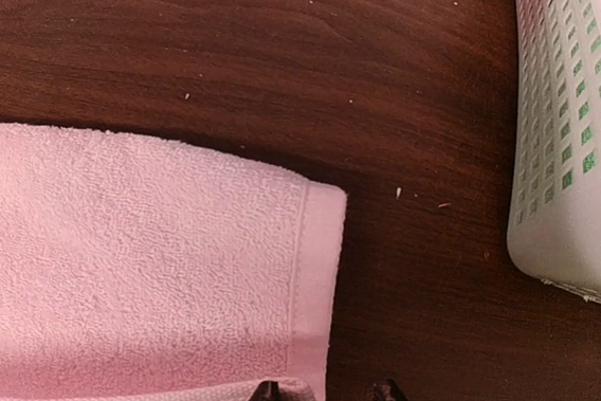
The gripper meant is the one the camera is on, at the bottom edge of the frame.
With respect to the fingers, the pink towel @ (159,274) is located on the left.
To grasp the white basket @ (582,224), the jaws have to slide right.
